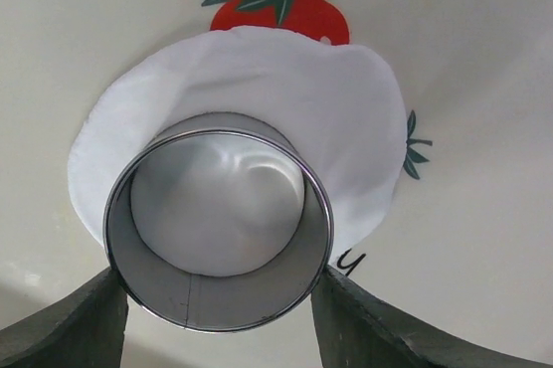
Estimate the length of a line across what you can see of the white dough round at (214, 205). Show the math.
True size: about 6.3 cm
Edge pixels: (131, 205), (302, 205)
Apparent size = 302 - 131 = 171 px
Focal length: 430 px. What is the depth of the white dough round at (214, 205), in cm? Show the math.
Distance = focal length * true size / apparent size = 430 * 6.3 / 171 = 15.8 cm
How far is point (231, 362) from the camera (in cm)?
19.9
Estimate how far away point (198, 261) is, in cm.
16.7
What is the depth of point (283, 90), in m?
0.143
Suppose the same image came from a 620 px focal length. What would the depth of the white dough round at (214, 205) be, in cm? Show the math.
Distance = focal length * true size / apparent size = 620 * 6.3 / 171 = 22.8 cm
